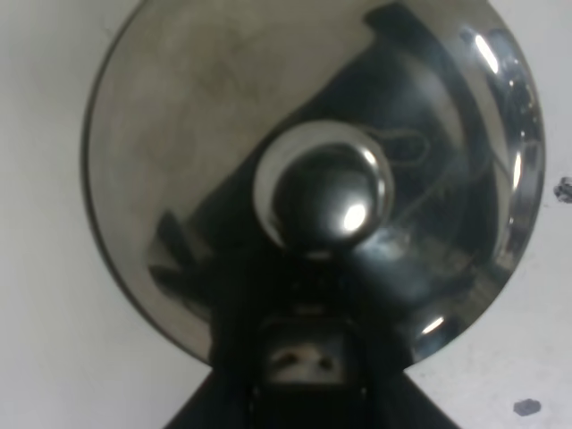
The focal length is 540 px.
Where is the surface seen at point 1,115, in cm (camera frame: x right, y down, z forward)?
(-12.8, -4.5, 24.2)

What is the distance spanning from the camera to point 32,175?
244 millimetres

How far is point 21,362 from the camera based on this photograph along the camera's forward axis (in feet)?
0.823

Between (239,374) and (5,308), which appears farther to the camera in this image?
(5,308)

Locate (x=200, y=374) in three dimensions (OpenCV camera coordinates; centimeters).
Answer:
(-4.0, 7.0, 24.4)

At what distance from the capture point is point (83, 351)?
0.248 metres

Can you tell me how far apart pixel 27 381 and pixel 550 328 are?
0.233 metres

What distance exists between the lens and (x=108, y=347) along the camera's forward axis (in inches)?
9.73

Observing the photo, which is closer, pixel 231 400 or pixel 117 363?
pixel 231 400

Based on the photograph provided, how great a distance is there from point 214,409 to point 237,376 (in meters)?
0.011

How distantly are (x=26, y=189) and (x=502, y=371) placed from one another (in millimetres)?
223

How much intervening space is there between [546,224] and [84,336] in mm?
207

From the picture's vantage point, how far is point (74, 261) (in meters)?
0.245

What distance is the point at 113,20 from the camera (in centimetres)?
23.4

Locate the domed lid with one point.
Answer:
(206,134)

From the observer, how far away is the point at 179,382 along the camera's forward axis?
24.6 centimetres

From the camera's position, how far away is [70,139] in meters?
0.241
